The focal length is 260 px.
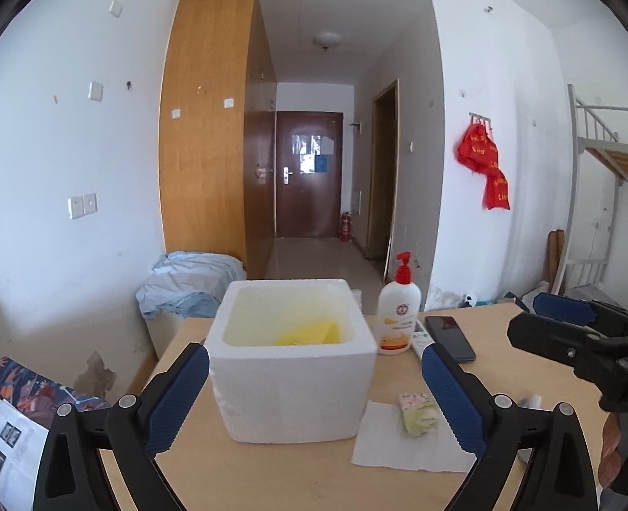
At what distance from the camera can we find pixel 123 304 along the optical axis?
1.080 metres

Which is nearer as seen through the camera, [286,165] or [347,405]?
[347,405]

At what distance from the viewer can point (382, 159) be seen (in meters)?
2.814

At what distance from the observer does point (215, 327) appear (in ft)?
0.884

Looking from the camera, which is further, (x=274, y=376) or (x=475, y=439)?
(x=274, y=376)

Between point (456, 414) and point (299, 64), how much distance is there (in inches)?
145.62

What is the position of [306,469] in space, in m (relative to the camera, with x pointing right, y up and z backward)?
(-0.009, -0.258, -0.241)

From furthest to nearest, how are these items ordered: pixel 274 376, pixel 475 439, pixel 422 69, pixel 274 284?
pixel 422 69 → pixel 274 284 → pixel 274 376 → pixel 475 439

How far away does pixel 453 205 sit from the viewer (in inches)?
61.63

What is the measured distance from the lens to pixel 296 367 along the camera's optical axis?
9.13 inches

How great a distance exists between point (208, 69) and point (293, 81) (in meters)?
2.625

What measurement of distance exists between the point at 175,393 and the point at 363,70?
12.597 feet

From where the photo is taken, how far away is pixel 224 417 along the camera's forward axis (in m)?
0.254

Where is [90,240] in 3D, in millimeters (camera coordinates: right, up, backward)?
(-970, 83, -833)

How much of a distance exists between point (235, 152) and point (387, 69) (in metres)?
1.971

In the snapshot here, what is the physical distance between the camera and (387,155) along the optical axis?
9.129 ft

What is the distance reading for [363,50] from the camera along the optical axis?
2230 millimetres

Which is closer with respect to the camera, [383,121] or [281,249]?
[383,121]

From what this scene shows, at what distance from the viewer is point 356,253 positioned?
348.7 centimetres

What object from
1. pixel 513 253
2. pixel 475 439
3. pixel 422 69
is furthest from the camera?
pixel 513 253

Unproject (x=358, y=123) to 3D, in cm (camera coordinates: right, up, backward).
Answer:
(64.3, 191.5, -341.3)

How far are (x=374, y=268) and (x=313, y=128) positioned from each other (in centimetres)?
233.9

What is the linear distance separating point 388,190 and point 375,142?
0.583 m
